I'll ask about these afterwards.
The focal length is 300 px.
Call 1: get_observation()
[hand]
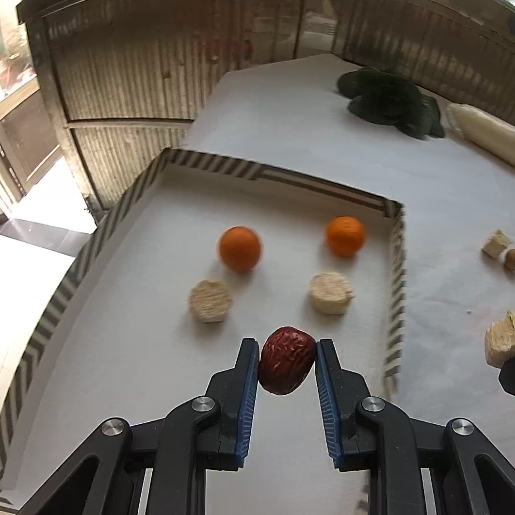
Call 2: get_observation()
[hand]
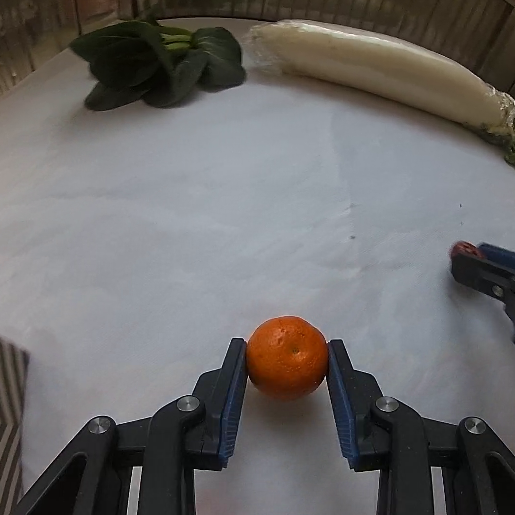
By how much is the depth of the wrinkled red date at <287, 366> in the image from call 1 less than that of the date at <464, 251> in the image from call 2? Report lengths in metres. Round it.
0.05 m
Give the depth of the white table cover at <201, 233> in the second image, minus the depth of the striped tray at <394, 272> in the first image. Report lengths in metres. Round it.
-0.05 m
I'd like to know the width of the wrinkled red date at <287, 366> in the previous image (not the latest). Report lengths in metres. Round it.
Approx. 0.02 m
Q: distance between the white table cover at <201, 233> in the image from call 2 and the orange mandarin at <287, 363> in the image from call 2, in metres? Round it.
Approx. 0.09 m
